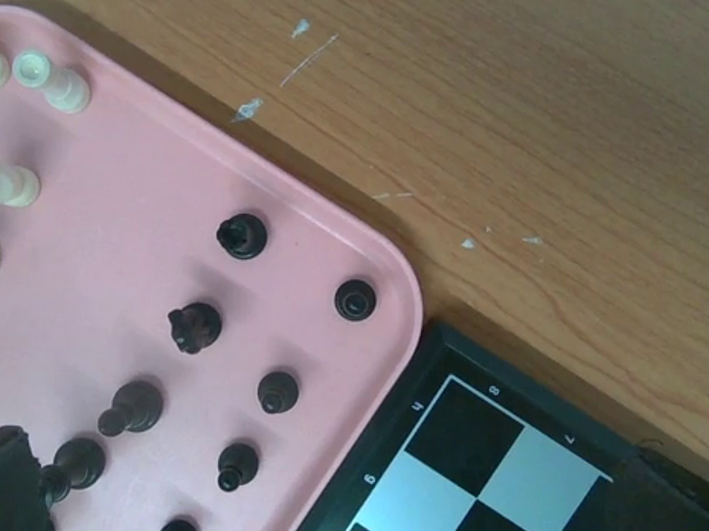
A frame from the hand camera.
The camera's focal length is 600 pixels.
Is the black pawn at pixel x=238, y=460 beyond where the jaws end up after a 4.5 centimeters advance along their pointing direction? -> Yes
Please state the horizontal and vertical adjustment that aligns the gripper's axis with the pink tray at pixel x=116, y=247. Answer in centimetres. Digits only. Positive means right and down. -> [-8.5, 2.6]
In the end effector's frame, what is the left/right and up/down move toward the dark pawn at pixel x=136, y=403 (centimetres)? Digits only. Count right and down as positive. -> [-7.4, 7.6]
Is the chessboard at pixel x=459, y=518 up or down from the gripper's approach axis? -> down
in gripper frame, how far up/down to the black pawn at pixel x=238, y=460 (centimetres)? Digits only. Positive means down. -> 9.5
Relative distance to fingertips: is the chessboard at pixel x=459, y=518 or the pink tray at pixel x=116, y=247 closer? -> chessboard
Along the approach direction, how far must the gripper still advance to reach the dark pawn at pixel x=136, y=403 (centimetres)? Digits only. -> 10.9
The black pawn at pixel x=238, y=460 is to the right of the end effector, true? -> No
